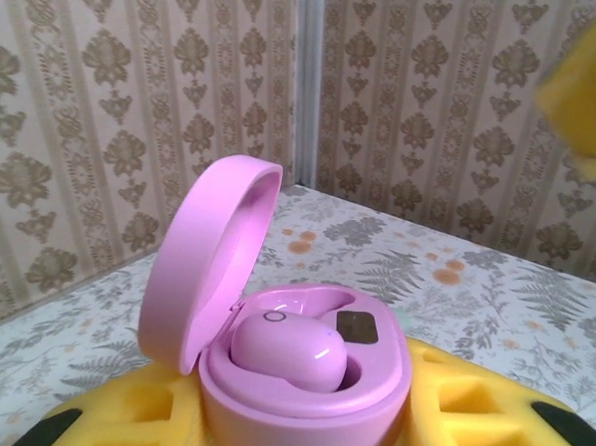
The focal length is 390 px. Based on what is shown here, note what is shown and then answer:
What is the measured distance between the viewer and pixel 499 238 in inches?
28.40

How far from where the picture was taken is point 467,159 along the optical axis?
707 mm

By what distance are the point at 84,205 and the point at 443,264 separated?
559 millimetres

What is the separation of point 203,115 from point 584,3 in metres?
0.595

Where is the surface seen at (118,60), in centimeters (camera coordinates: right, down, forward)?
(-25.1, -22.7, 53.6)

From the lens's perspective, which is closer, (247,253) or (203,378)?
(203,378)

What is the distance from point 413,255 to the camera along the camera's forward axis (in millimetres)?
651

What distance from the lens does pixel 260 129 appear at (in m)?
0.807

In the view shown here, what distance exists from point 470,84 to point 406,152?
0.568ft

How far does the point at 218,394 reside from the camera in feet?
0.201

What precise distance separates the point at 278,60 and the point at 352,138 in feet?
0.736

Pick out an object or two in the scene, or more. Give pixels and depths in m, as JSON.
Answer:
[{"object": "pink charging case", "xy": [304, 399], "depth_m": 0.058}, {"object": "glossy pink earbud", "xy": [289, 351], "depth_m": 0.064}, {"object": "dark display", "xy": [357, 328], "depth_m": 0.081}]

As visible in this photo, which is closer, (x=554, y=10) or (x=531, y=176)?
(x=554, y=10)

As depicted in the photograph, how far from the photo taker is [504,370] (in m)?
0.440

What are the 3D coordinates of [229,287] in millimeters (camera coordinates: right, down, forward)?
(-16, 15, 92)

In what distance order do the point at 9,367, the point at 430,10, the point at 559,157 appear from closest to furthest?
1. the point at 9,367
2. the point at 559,157
3. the point at 430,10

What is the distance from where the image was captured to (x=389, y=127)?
30.78 inches

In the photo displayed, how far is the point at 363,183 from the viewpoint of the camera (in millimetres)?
872
